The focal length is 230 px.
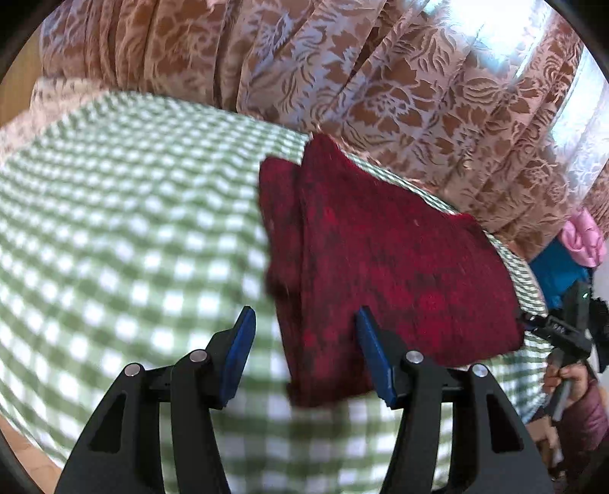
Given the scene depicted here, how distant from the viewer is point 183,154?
0.837 ft

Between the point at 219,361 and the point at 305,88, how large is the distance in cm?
47.8

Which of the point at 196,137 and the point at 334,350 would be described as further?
the point at 196,137

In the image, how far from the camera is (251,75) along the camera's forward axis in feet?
1.14

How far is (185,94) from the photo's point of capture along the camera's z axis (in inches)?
14.46

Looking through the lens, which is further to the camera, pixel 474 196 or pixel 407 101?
pixel 474 196

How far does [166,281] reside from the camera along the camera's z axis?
14.8cm

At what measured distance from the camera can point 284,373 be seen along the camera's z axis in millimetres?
131

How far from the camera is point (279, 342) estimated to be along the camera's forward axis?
145 millimetres

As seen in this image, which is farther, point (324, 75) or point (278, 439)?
point (324, 75)

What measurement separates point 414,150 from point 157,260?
59.3cm

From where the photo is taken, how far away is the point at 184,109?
332 mm

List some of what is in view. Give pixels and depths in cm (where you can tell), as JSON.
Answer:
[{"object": "green-and-white checked tablecloth", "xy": [125, 212], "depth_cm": 17.0}, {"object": "dark red knitted garment", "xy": [384, 262]}]

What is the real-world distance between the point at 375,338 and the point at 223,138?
1.115 feet

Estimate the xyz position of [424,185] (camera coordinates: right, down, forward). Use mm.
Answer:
(332, -190, 565)

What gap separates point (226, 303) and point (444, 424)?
8.28 inches

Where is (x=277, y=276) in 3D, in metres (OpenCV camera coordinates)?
(-0.018, 0.015, 0.164)

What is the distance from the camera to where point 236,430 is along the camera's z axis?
0.337 feet
